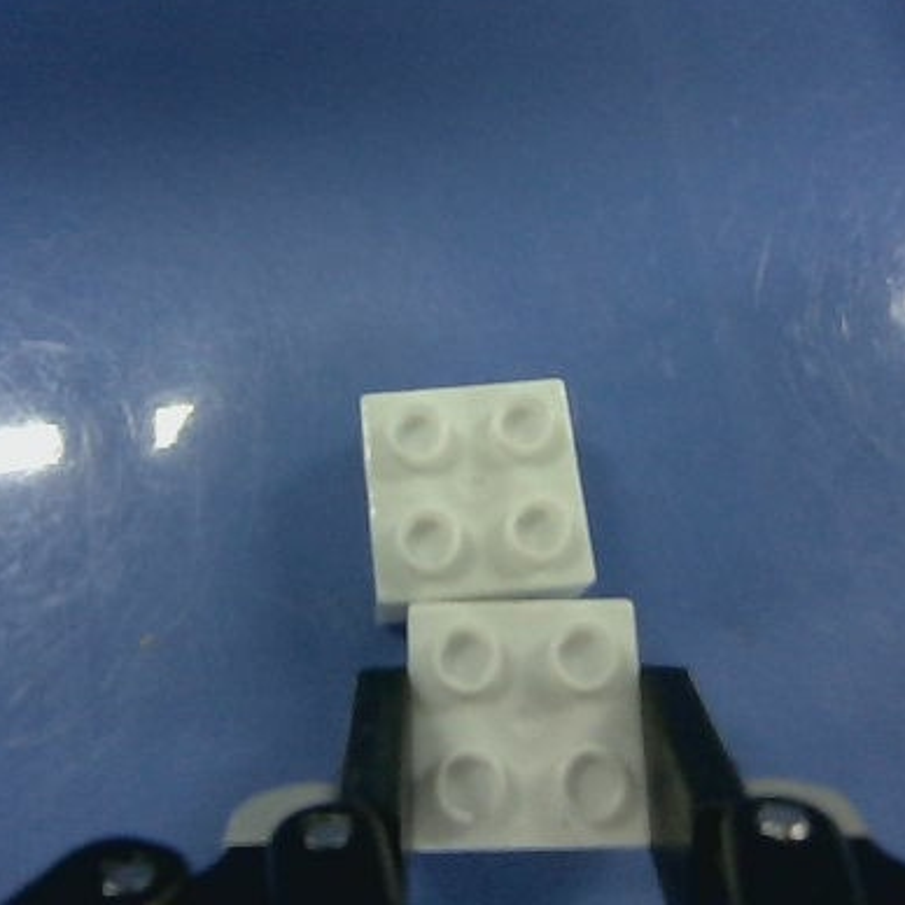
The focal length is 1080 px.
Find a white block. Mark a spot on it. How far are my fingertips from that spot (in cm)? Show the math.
Where the fingertips would meet: at (523, 735), depth ~ 16.0 cm
White block: at (528, 759), depth ~ 14.5 cm
Ahead = object depth - fingertip depth = 14.5 - 16.0 = -1.5 cm
Right of the fingertips ~ 0.0 cm
Down from the fingertips ~ -0.2 cm
Total distance = sqrt(ahead**2 + right**2 + down**2) = sqrt((-1.5)**2 + 0.0**2 + (-0.2)**2) = 1.5 cm
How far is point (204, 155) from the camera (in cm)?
20.7
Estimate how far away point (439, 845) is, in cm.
14.2
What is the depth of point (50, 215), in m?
0.20
